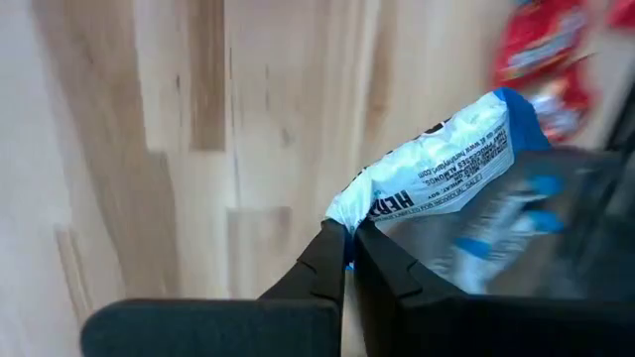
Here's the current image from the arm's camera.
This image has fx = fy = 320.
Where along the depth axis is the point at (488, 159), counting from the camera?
4.1 in
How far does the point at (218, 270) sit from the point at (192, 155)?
3.4 in
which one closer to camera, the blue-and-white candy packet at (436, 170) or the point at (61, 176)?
The blue-and-white candy packet at (436, 170)
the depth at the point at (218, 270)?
9.0 in
